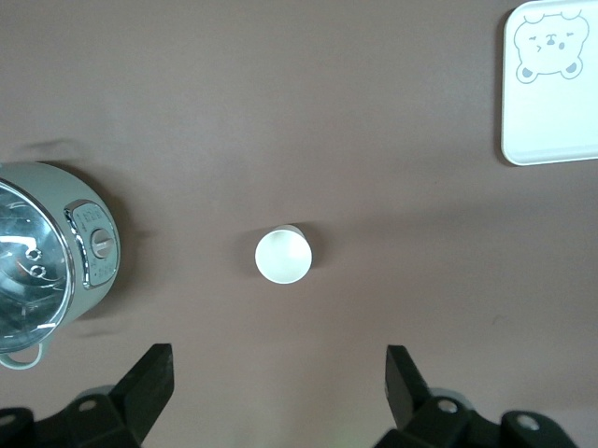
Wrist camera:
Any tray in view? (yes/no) yes
